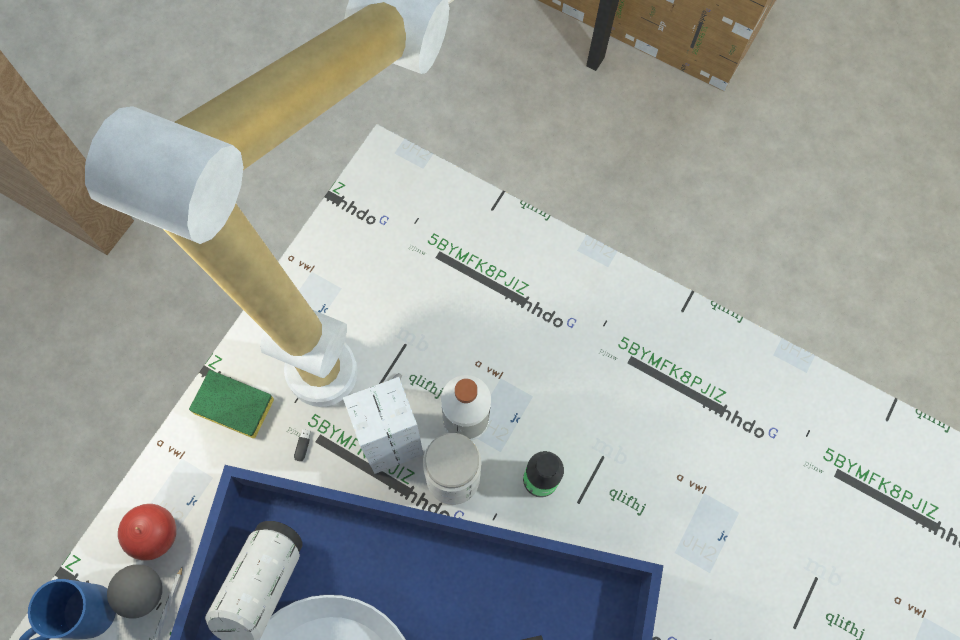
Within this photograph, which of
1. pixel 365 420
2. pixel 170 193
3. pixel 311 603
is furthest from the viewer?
pixel 311 603

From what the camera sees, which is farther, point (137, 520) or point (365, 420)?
point (137, 520)

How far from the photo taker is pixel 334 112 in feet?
8.482

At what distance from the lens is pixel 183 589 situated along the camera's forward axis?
127.0 cm

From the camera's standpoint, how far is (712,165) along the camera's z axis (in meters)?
2.549

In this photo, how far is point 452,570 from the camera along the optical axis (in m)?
1.281

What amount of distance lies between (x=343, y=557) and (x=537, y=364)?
0.393 m

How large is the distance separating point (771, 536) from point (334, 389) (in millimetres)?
652

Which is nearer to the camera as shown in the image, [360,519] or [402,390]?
[402,390]

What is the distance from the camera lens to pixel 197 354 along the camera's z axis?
7.706ft

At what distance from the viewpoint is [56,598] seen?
1221 mm

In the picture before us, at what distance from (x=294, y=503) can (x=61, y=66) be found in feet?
6.157

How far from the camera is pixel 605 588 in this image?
1276 mm

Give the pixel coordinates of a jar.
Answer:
[452,468]

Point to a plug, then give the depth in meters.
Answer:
[302, 445], 1.328 meters

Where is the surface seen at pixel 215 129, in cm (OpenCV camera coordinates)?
(-20.4, -14.7, 71.6)

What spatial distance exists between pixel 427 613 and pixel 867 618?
0.603m

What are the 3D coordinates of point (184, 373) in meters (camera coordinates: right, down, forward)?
(-0.743, 0.134, 2.332)

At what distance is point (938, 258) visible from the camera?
2.468 meters
